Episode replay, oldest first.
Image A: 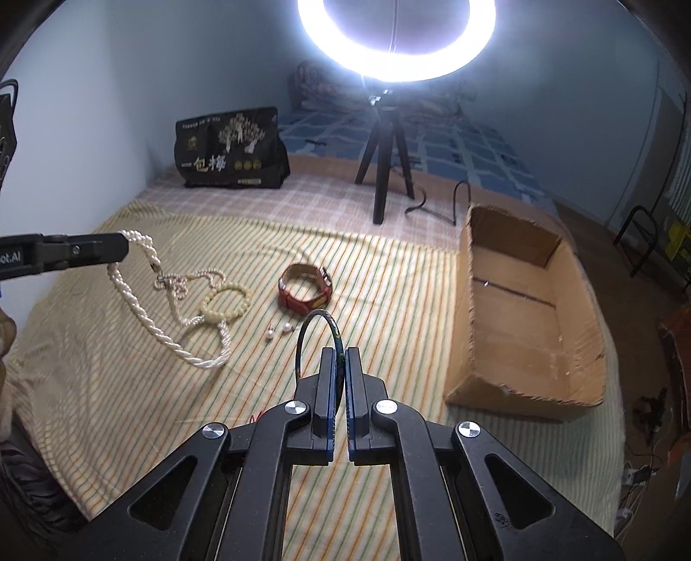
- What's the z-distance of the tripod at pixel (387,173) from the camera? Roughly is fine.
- 368 millimetres
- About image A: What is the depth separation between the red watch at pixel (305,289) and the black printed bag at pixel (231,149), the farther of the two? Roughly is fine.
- 116 millimetres
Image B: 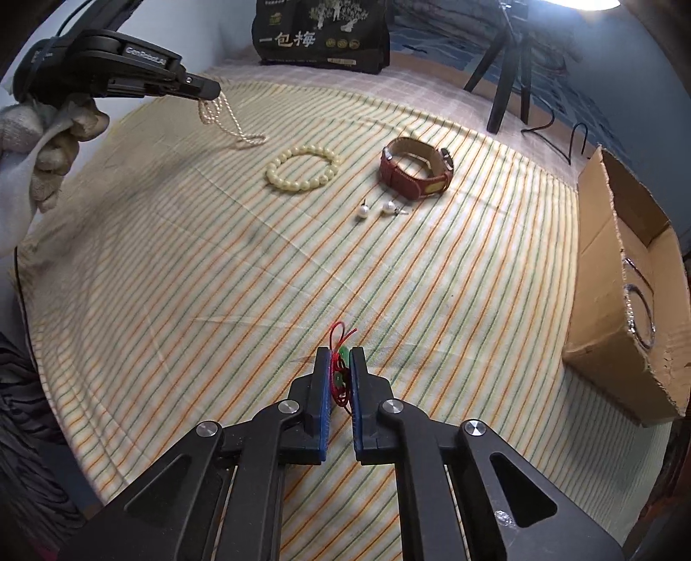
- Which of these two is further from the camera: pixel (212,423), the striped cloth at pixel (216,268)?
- the striped cloth at pixel (216,268)
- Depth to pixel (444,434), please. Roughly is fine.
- 67 millimetres
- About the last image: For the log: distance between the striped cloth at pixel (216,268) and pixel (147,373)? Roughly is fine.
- 90 millimetres
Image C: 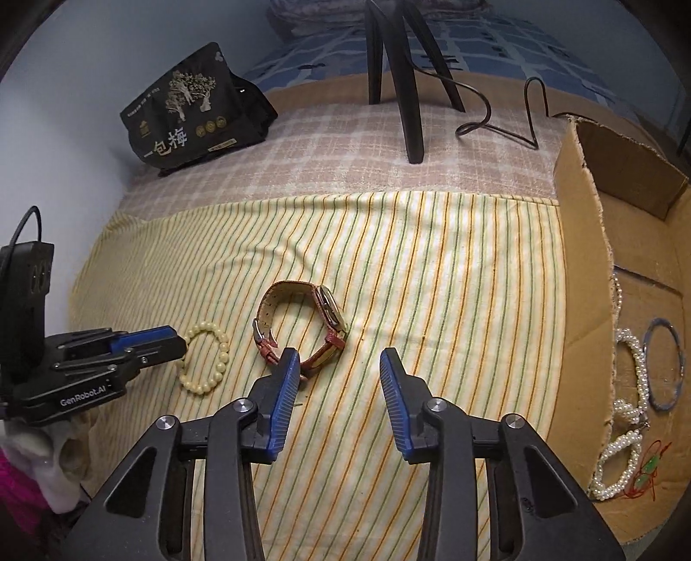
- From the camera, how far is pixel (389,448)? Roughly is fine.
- 127 millimetres
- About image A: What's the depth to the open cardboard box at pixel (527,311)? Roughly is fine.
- 276 millimetres
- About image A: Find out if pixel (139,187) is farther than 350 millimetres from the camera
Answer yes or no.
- yes
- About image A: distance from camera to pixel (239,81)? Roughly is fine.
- 645 millimetres
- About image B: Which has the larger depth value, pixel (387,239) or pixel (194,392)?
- pixel (387,239)
